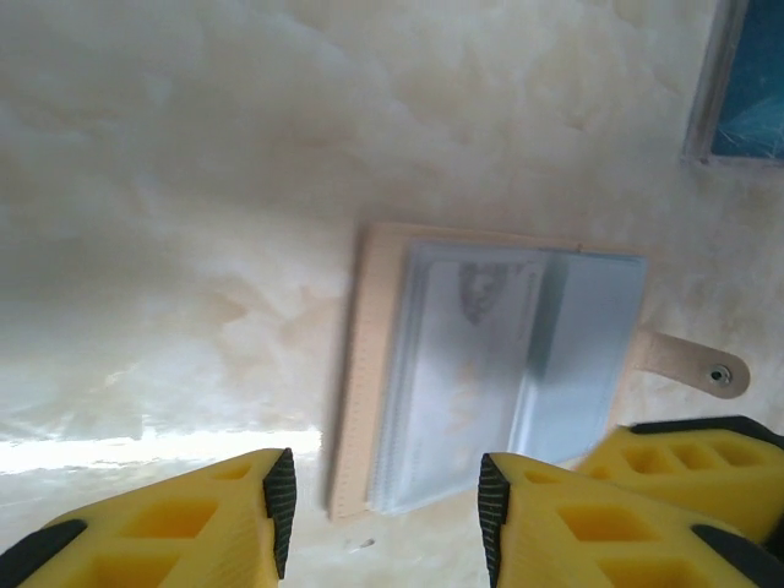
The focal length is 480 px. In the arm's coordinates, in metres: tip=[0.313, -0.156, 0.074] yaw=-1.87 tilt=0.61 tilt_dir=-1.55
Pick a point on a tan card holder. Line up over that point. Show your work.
Tan card holder: at (369, 369)
Going straight down, the gripper lands at: (273, 366)
Gap right in the image: about 0.033 m
Gap up in the image: about -0.009 m
Image right, in the arm's axes = (cos(yaw), sin(yaw)) = (cos(-1.87), sin(-1.87)) = (-0.295, -0.956)
Image up, in the arm's axes = (-sin(yaw), cos(yaw)) = (0.956, -0.295)
Move = gap right * image right + gap up * image up = 0.033 * (-0.295, -0.956) + (-0.009) * (0.956, -0.295) = (-0.018, -0.029) m
Target = tip + move = (0.313, -0.156) + (-0.018, -0.029) = (0.295, -0.185) m
Length of the move = sqrt((-0.018)^2 + (-0.029)^2) = 0.034 m
Lined up before moving (within 0.02 m)? 0.034 >= 0.02, so no
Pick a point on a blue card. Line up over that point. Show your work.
Blue card: at (747, 74)
Going straight down, the gripper lands at: (273, 366)
Gap right in the image: about 0.216 m
Gap up in the image: about 0.097 m
Image right, in the arm's axes = (cos(yaw), sin(yaw)) = (cos(-1.87), sin(-1.87)) = (-0.295, -0.956)
Image up, in the arm's axes = (-sin(yaw), cos(yaw)) = (0.956, -0.295)
Move = gap right * image right + gap up * image up = 0.216 * (-0.295, -0.956) + 0.097 * (0.956, -0.295) = (0.029, -0.235) m
Target = tip + move = (0.313, -0.156) + (0.029, -0.235) = (0.342, -0.391) m
Length of the move = sqrt(0.029^2 + (-0.235)^2) = 0.237 m
Lined up before moving (within 0.02 m)? 0.237 >= 0.02, so no
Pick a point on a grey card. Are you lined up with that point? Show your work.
Grey card: at (459, 369)
Going straight down, the gripper lands at: (273, 366)
Gap right in the image: about 0.072 m
Gap up in the image: about -0.017 m
Image right, in the arm's axes = (cos(yaw), sin(yaw)) = (cos(-1.87), sin(-1.87)) = (-0.295, -0.956)
Image up, in the arm's axes = (-sin(yaw), cos(yaw)) = (0.956, -0.295)
Move = gap right * image right + gap up * image up = 0.072 * (-0.295, -0.956) + (-0.017) * (0.956, -0.295) = (-0.037, -0.064) m
Target = tip + move = (0.313, -0.156) + (-0.037, -0.064) = (0.276, -0.220) m
Length of the move = sqrt((-0.037)^2 + (-0.064)^2) = 0.074 m
Lined up (within 0.02 m)? 0.074 >= 0.02, so no
